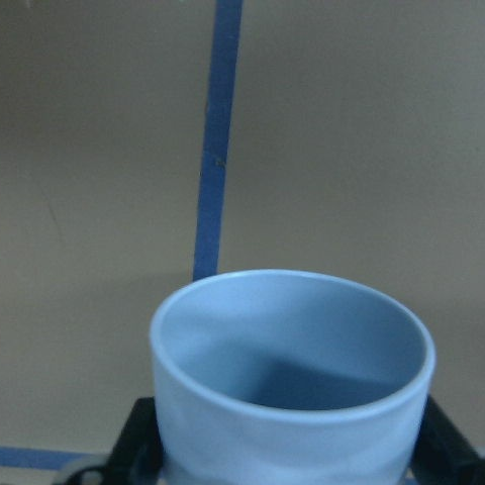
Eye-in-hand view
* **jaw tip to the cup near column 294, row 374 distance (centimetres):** 1.6
